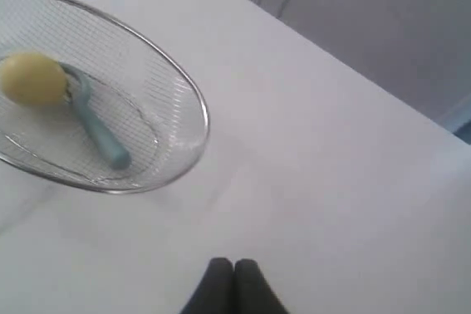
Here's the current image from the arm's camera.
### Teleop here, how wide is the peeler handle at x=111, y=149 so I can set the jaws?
21 millimetres

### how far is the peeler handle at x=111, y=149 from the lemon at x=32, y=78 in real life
100 millimetres

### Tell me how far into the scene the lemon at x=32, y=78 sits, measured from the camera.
406 millimetres

